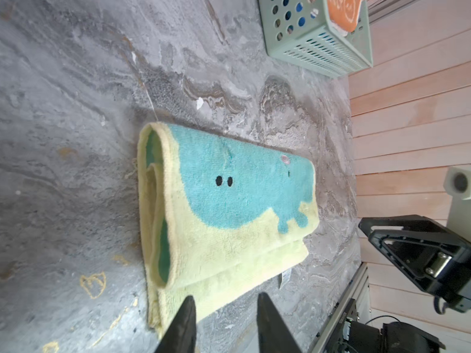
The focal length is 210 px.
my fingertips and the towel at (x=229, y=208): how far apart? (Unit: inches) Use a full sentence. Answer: The towel at (x=229, y=208) sits 3.8 inches from the gripper's fingertips.
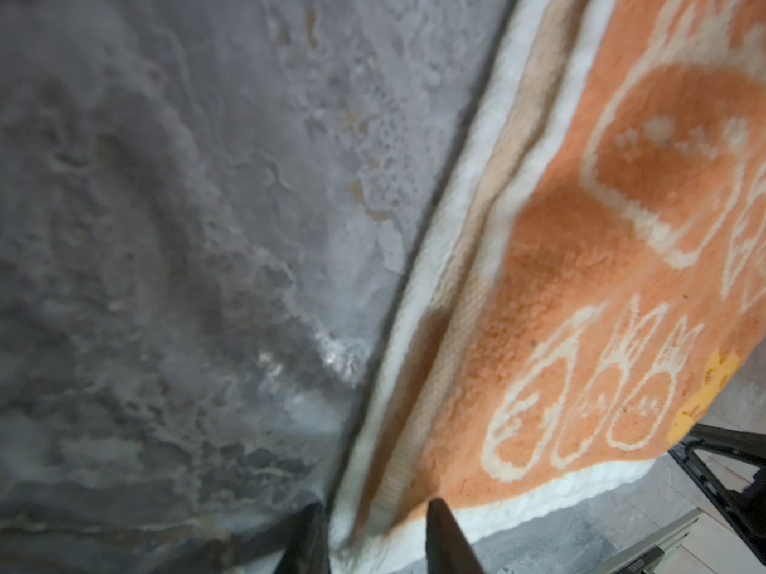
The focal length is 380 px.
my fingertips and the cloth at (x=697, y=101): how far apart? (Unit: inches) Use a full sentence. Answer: The cloth at (x=697, y=101) sits 5.0 inches from the gripper's fingertips.
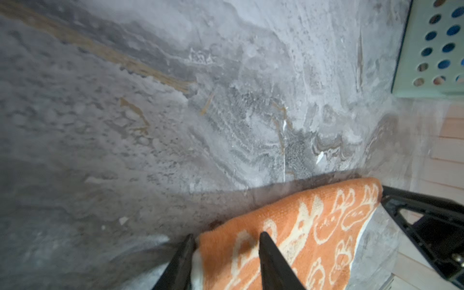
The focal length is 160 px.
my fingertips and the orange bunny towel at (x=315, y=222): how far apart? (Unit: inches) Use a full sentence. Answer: The orange bunny towel at (x=315, y=222) sits 3.6 inches from the gripper's fingertips.
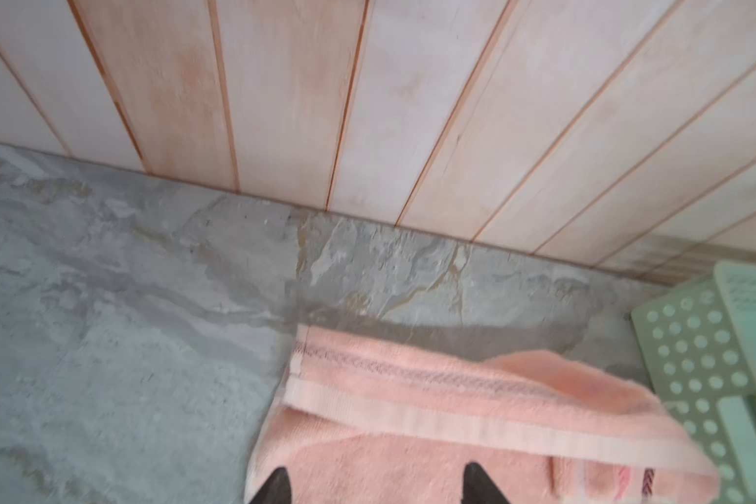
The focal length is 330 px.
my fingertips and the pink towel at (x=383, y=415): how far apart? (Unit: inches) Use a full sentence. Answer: The pink towel at (x=383, y=415) sits 4.6 inches from the gripper's fingertips.
